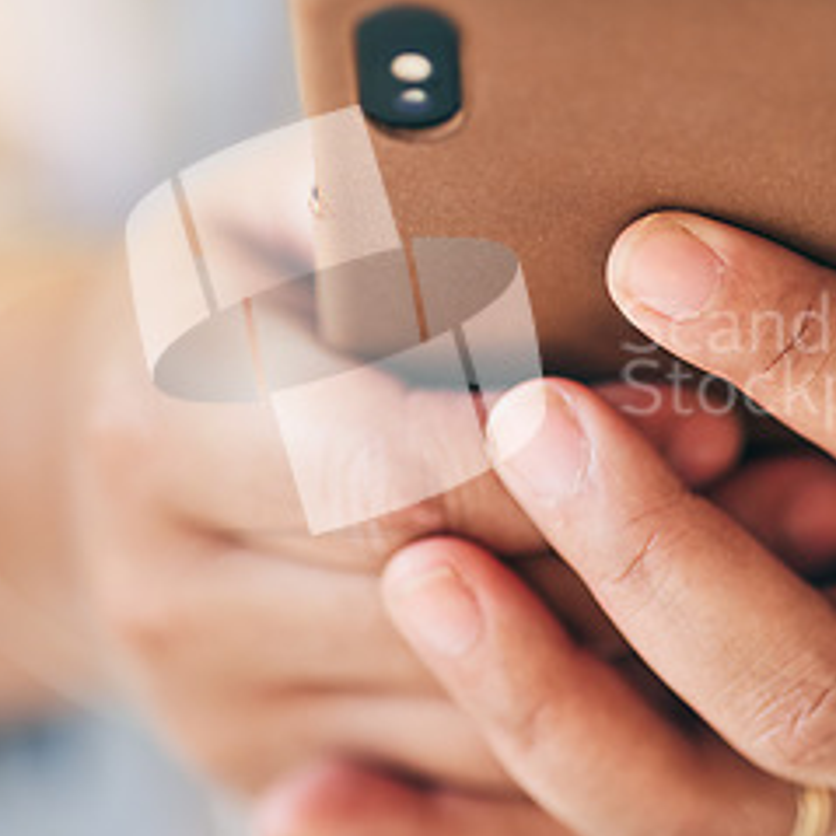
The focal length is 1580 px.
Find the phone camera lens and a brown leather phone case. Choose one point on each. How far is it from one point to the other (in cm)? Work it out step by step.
Phone camera lens: at (407, 68), depth ≈ 18.0 cm
Brown leather phone case: at (648, 85), depth ≈ 18.2 cm
Difference across the image ≈ 2.8 cm
Depth difference = 18.2 − 18.0 = 0.2 cm
Total distance = √(difference across the image² + depth difference²) = √(2.8² + 0.2²) = 2.8 cm
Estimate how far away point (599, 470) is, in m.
0.203
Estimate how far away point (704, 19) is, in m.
0.175
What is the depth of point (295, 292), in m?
0.221
